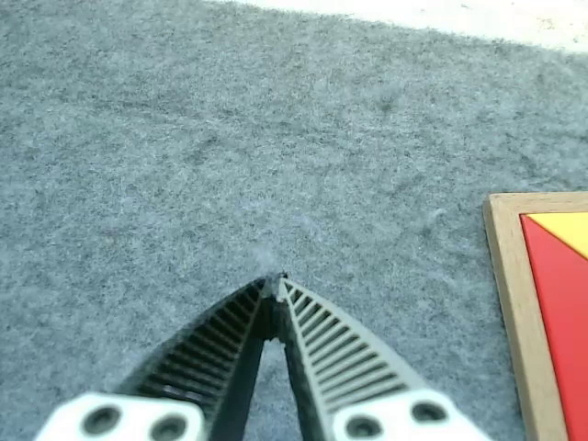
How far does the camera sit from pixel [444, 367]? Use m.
0.153

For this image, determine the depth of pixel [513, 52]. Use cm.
20.9

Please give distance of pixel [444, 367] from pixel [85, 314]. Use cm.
14.2

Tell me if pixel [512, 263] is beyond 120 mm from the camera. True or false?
True

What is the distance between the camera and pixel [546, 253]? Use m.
0.159

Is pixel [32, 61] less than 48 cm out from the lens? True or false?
True

